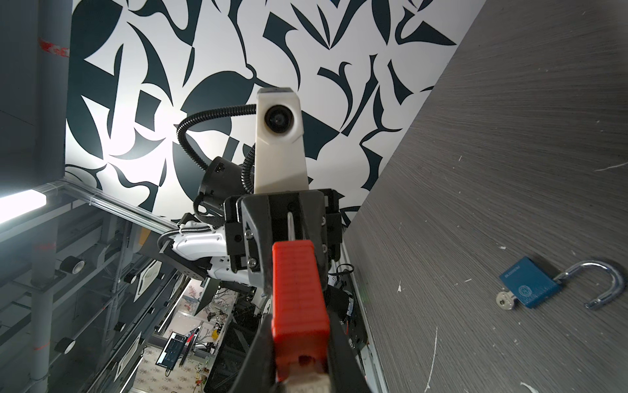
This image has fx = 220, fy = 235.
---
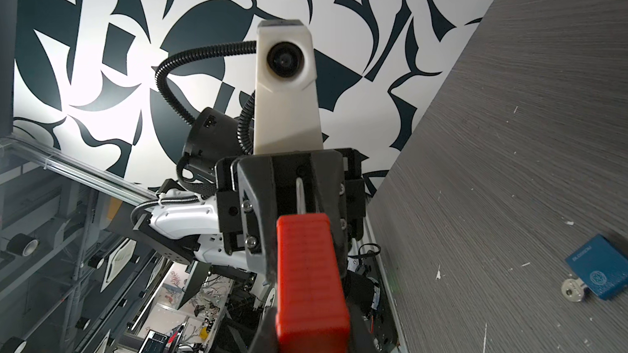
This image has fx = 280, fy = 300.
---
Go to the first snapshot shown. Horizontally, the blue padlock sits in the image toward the right.
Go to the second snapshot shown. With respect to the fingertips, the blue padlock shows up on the right side of the frame.
